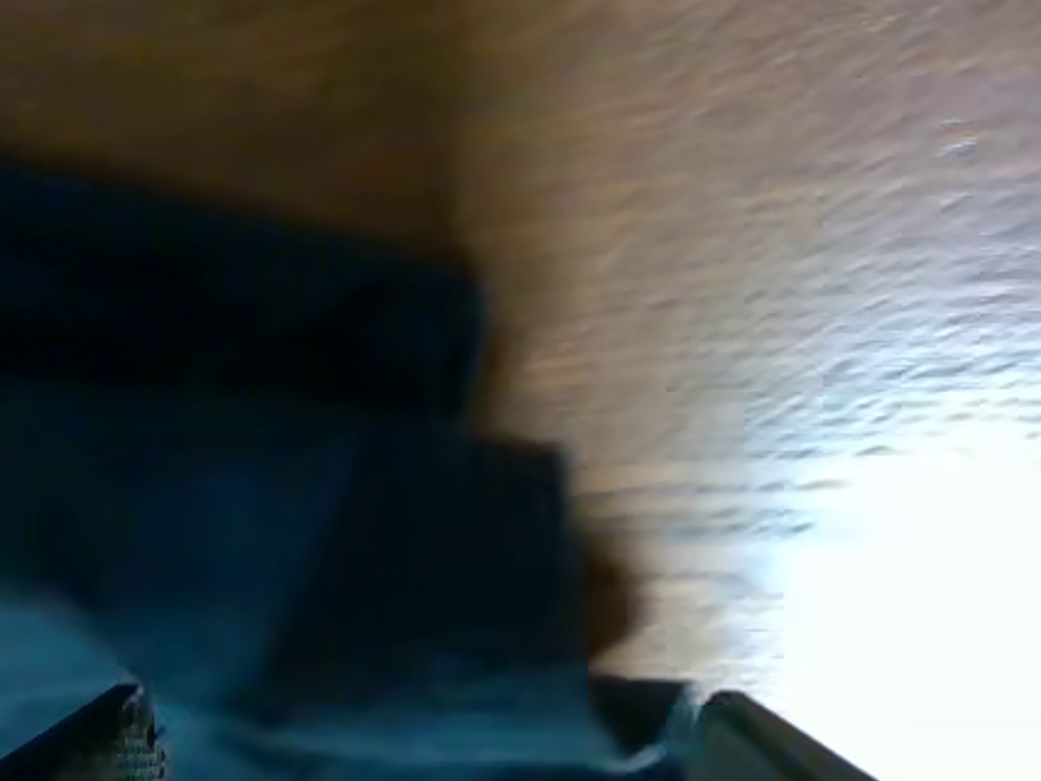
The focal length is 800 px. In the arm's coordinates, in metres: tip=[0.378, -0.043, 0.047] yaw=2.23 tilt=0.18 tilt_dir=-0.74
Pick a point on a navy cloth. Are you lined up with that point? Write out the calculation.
Navy cloth: pixel (15, 490)
Where the gripper would land: (477, 509)
Error right in the image ≈ -0.085 m
Error up in the image ≈ -0.001 m
Image right, in the arm's axes = (cos(yaw), sin(yaw)) = (cos(2.23), sin(2.23)) = (-0.612, 0.790)
Image up, in the arm's axes = (-sin(yaw), cos(yaw)) = (-0.790, -0.612)
Move = error right · image right + error up · image up = -0.085 · (-0.612, 0.790) + (-0.001) · (-0.790, -0.612) = (0.053, -0.067) m
Goal = tip + move = (0.378, -0.043) + (0.053, -0.067) = (0.431, -0.110) m
Length of the move = √(0.053² + (-0.067)²) = 0.085 m
Lined up (within 0.02 m)? 0.085 ≥ 0.02, so no
